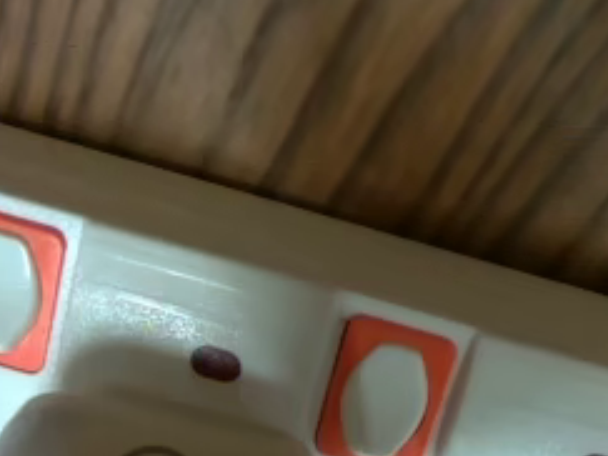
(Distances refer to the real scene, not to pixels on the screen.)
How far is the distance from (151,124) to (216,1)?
2.2 centimetres

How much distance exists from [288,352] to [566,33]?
0.056 meters

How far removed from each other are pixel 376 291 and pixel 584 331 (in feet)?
0.098

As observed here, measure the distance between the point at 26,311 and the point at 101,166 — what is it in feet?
0.077

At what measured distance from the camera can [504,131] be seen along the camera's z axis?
0.114 m

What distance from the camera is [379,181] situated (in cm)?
12.2

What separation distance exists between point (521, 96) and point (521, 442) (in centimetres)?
4.8

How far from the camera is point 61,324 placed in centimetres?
11.3

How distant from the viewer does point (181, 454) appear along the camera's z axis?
0.105 meters

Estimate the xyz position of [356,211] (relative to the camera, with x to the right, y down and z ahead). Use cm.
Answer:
(0.9, -0.2, 12.6)

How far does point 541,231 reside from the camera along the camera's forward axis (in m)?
0.120

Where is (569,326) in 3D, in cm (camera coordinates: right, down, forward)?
(3.7, 1.4, 11.0)

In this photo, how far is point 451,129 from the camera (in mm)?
115

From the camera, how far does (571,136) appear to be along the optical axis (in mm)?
112

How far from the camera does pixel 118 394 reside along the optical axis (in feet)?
0.371

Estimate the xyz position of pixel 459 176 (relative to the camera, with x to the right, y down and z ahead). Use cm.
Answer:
(2.3, -0.8, 11.9)

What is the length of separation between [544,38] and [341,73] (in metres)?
0.028

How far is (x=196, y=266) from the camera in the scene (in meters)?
0.108
